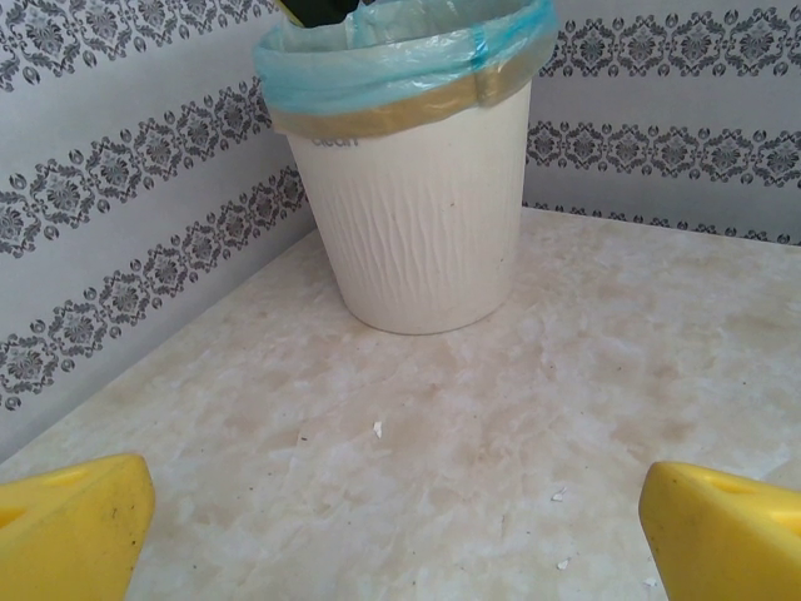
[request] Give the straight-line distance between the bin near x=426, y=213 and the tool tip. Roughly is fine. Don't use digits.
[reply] fifteen inches
